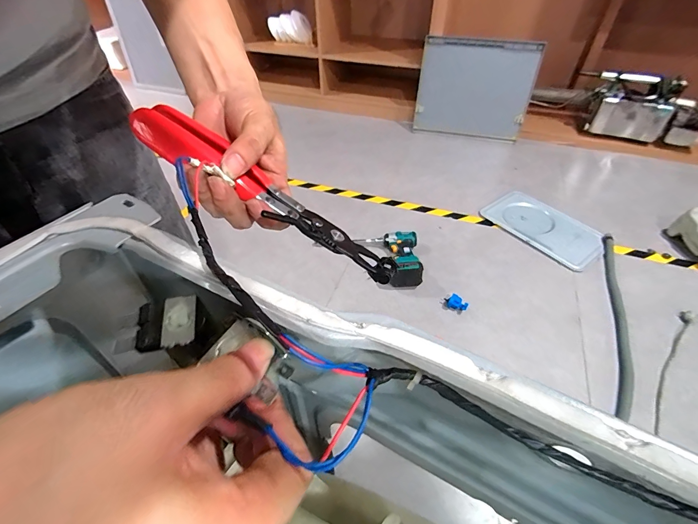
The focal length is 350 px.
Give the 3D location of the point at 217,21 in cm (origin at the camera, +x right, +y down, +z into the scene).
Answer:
(-11.5, -21.1, 30.6)

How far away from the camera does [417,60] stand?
1.886 metres

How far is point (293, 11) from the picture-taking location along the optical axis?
2079 millimetres

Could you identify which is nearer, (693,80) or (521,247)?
(521,247)

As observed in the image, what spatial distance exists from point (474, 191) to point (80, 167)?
5.145ft

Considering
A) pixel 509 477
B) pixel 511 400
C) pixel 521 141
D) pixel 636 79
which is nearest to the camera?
pixel 511 400

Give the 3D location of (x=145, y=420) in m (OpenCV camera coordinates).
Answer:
(-0.057, 0.044, 0.097)

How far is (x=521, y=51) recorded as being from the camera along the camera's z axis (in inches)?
68.47

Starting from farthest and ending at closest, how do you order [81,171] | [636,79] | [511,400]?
1. [636,79]
2. [81,171]
3. [511,400]

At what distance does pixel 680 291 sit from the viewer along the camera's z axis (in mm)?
1170

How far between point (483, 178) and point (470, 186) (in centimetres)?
8.2

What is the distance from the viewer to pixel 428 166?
1839mm

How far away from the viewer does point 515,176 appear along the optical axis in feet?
5.555

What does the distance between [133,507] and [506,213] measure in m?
1.609

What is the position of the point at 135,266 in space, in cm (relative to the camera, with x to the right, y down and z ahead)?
(-15.6, 0.3, 25.6)

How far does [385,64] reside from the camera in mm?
2032

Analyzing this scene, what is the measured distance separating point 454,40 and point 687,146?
121.1 cm

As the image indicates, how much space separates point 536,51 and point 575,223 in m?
0.947

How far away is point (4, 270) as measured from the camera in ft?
0.578

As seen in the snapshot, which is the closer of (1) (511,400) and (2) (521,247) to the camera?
(1) (511,400)

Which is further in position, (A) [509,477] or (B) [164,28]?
(B) [164,28]

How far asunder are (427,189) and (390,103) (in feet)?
2.351

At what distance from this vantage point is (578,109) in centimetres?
184.4
